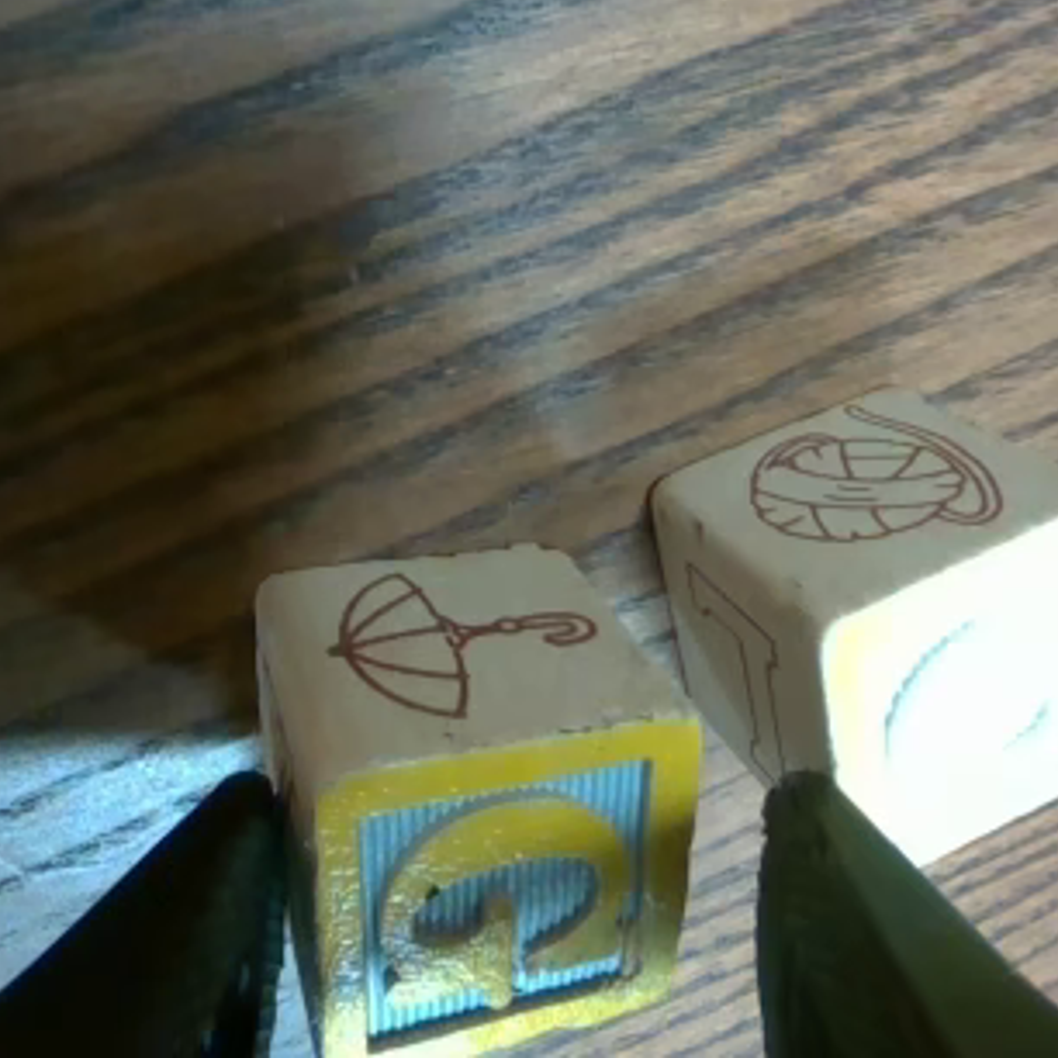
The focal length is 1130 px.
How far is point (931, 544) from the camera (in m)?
0.091
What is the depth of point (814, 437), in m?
0.111
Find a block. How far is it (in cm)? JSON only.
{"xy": [893, 554], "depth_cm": 9.1}
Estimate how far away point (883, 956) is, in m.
0.066
